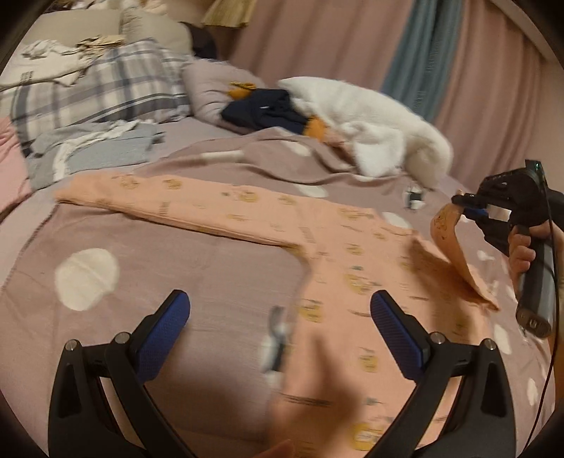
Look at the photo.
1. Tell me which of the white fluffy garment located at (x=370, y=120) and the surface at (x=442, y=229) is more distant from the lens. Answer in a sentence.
Between the white fluffy garment located at (x=370, y=120) and the surface at (x=442, y=229), the greater distance from the camera belongs to the white fluffy garment located at (x=370, y=120).
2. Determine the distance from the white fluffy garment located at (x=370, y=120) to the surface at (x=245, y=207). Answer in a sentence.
From the white fluffy garment located at (x=370, y=120) to the surface at (x=245, y=207) it is 44.8 centimetres.
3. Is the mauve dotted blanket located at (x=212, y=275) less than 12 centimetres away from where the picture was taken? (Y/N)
N
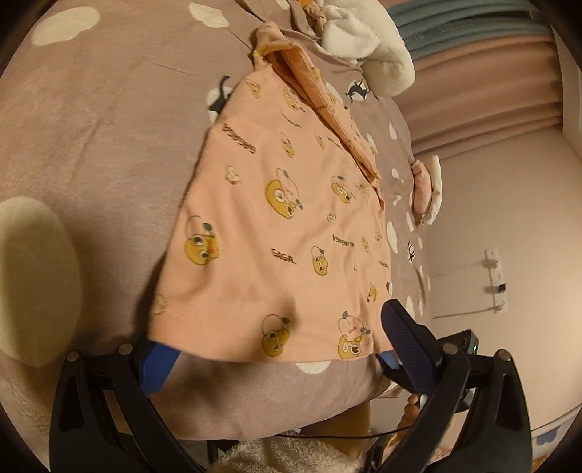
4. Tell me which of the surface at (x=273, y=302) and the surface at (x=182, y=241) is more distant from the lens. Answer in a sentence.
Between the surface at (x=273, y=302) and the surface at (x=182, y=241), the greater distance from the camera belongs to the surface at (x=273, y=302).
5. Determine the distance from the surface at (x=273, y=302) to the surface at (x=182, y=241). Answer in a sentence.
From the surface at (x=273, y=302) to the surface at (x=182, y=241) it is 6.5 centimetres.
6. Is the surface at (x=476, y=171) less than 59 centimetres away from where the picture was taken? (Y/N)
N
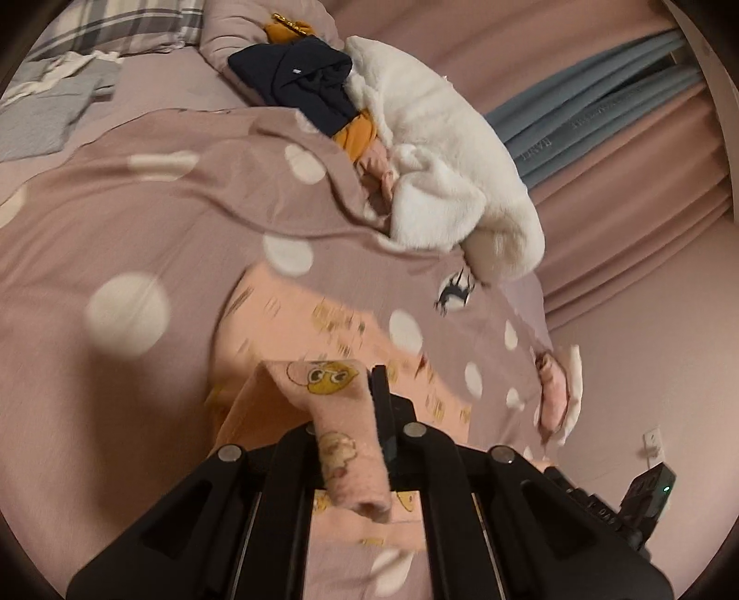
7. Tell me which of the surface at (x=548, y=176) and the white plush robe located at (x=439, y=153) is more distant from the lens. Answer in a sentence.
Between the surface at (x=548, y=176) and the white plush robe located at (x=439, y=153), the greater distance from the camera belongs to the surface at (x=548, y=176).
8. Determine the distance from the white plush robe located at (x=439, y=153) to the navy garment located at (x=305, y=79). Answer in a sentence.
From the white plush robe located at (x=439, y=153) to the navy garment located at (x=305, y=79) it is 25.8 centimetres.
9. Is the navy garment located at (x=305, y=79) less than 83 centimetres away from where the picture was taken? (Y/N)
Y
